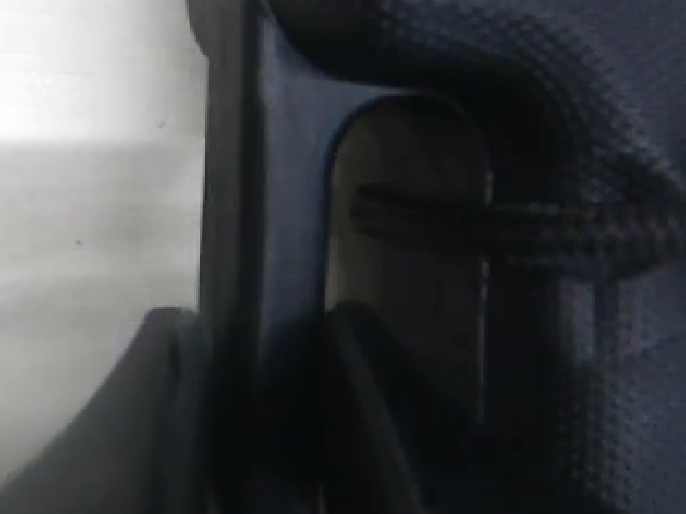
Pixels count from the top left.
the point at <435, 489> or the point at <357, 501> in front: point at <435, 489>
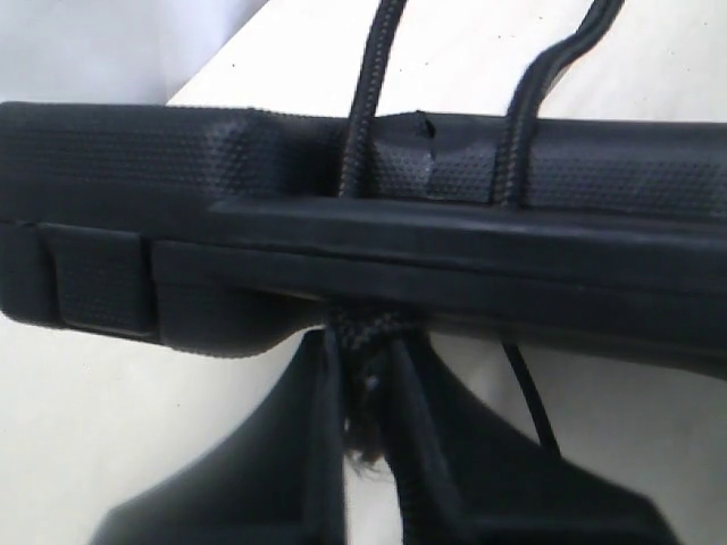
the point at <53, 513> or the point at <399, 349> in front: point at <399, 349>
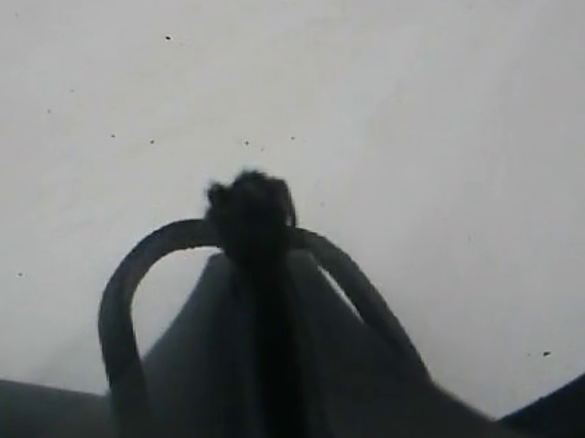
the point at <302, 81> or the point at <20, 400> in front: point at <20, 400>
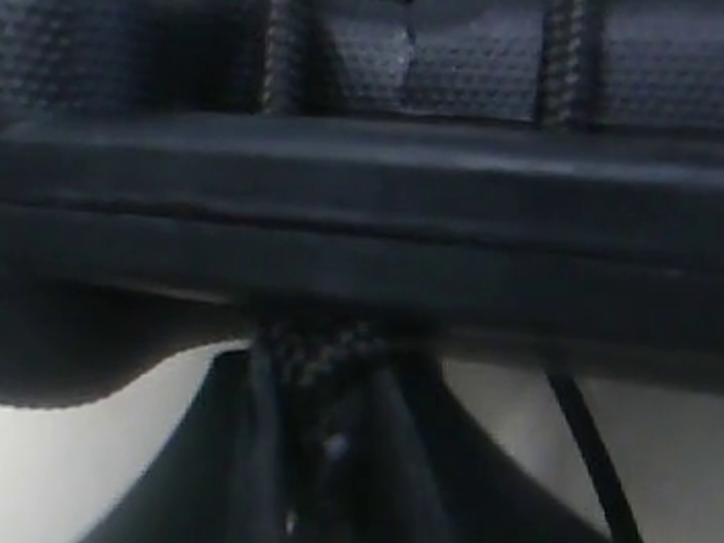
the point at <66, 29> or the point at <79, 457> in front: point at <66, 29>
